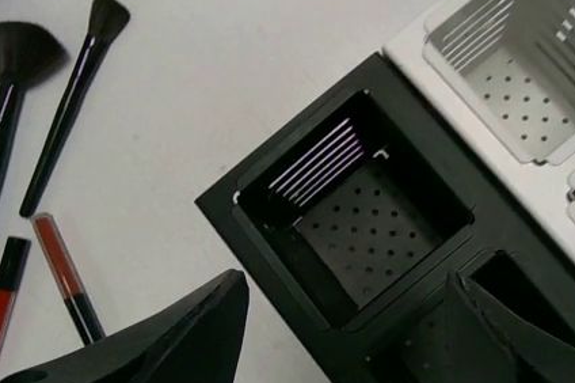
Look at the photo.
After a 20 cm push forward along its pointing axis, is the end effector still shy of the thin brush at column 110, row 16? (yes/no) yes
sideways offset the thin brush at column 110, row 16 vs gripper 18.5 cm to the left
